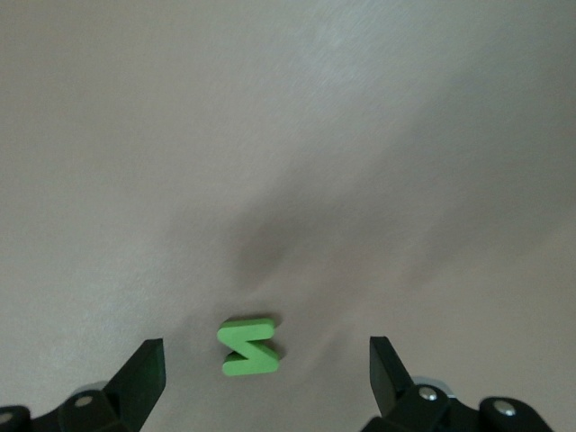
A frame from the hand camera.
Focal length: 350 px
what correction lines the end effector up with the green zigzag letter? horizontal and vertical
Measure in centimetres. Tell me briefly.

0.9 cm to the left and 2.3 cm down, then it's aligned.

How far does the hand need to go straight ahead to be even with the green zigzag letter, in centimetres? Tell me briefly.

Around 2.9 cm forward.

